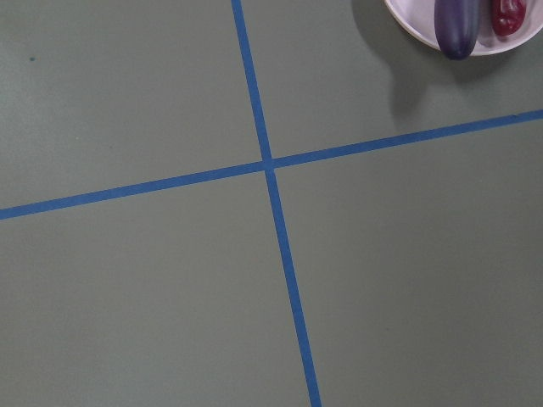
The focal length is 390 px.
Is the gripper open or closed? No gripper can be seen in the photo, so it isn't possible to tell.
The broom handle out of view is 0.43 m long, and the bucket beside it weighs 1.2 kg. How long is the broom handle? 0.43 m
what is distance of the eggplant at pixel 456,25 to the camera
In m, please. 0.362 meters or so.
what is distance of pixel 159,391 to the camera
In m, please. About 0.380 meters from the camera.
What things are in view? A grey surface with crossing blue lines, and a pink dish holding a dark purple eggplant-like object and a shiny red object.
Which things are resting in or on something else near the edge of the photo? A dark purple eggplant-like object and a shiny red object are in a pink dish.
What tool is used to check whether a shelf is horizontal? A spirit level
